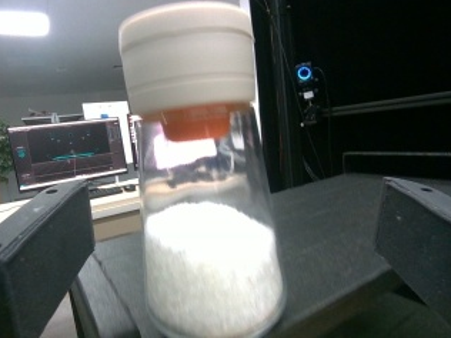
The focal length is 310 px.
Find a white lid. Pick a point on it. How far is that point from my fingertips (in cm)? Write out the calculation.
Where the fingertips would meet: pixel (234, 188), depth ~ 11.4 cm
White lid: pixel (186, 39), depth ~ 11.5 cm
Forward = object depth - fingertip depth = 11.5 - 11.4 = 0.1 cm
Right of the fingertips ~ -1.8 cm
Down from the fingertips ~ -5.5 cm
Straight-line distance = sqrt(forward**2 + right**2 + down**2) = sqrt(0.1**2 + (-1.8)**2 + (-5.5)**2) = 5.8 cm
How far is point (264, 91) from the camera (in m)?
1.345
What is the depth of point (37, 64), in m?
4.161
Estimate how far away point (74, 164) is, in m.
1.963
